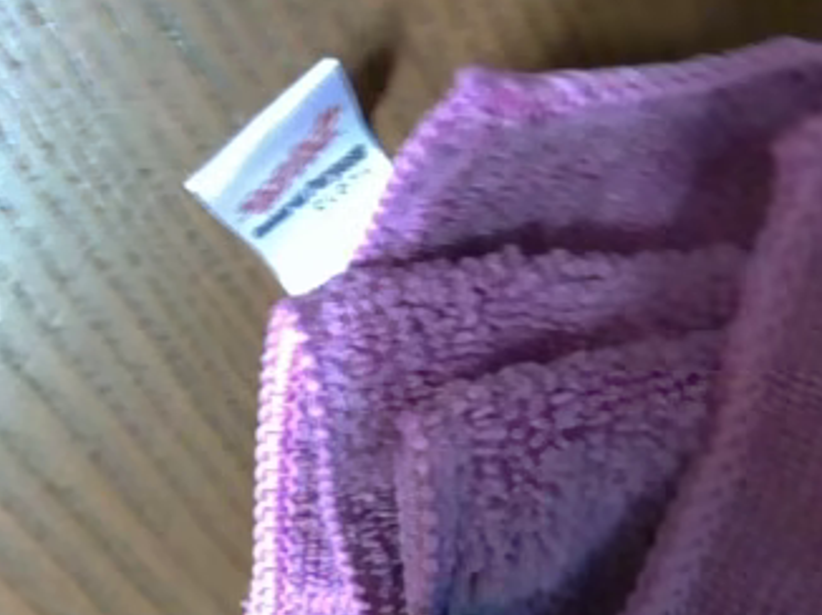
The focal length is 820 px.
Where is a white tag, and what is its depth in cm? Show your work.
Pixel: (291, 182)
Opposite edges: (247, 241), (369, 128)
Size in the image = √((369 − 247)² + (241 − 128)²) = 166 px
Real size ≈ 2.1 cm
Depth = focal length × real size / size in the image = 820 × 2.1 / 166 = 10.4 cm
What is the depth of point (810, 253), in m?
0.09
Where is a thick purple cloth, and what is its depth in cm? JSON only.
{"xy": [745, 391], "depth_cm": 9.5}
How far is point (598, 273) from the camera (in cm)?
9.6
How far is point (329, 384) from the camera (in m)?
0.09
